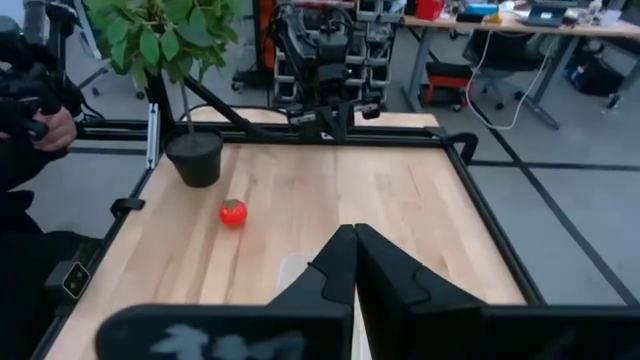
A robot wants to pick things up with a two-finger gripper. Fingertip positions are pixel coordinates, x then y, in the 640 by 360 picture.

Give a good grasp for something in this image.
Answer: [[215, 215], [254, 217]]

